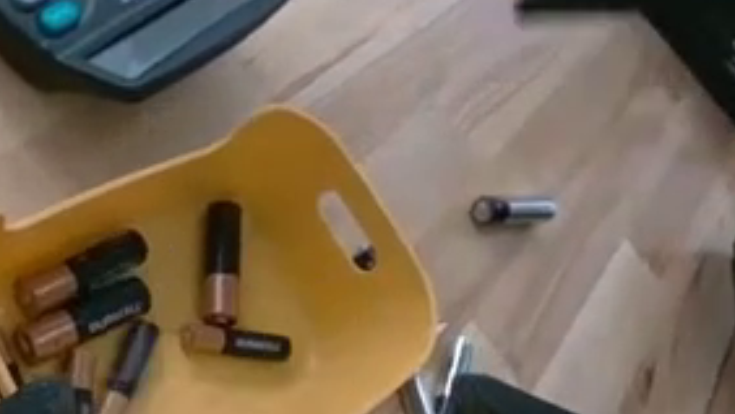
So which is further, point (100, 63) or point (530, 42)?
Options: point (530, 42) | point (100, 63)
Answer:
point (530, 42)
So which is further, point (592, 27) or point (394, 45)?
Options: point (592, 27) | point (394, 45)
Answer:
point (592, 27)
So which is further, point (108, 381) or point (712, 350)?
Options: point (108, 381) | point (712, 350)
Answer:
point (712, 350)
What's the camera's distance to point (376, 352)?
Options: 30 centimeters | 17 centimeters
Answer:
30 centimeters
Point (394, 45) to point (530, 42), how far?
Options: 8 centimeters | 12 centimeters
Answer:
12 centimeters
